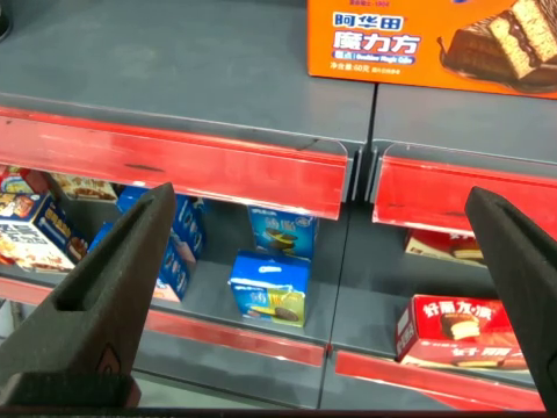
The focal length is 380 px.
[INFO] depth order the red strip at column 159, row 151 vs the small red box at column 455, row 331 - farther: the small red box
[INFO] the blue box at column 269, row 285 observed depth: 47.7 cm
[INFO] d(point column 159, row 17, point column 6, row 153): 15.0 cm
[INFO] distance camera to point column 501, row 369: 48.7 cm
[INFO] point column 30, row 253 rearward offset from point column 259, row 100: 35.0 cm
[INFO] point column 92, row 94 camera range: 25.3 cm
